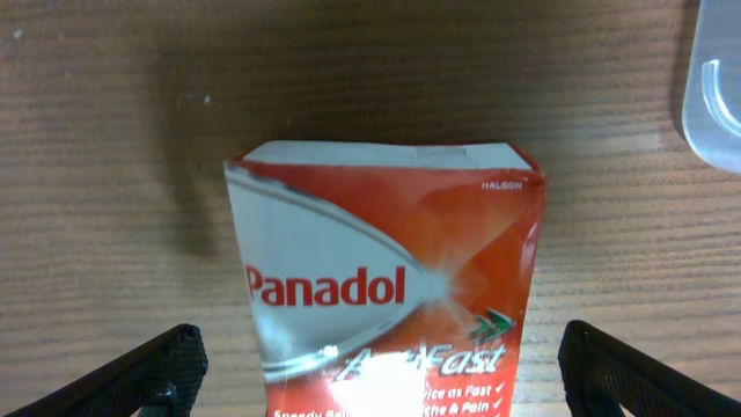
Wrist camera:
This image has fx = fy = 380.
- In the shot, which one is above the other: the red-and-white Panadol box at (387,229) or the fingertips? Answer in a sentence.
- In the shot, the red-and-white Panadol box at (387,229) is above the fingertips.
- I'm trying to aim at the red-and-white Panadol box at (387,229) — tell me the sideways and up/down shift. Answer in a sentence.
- Adjust 4 mm to the right and 33 mm up.
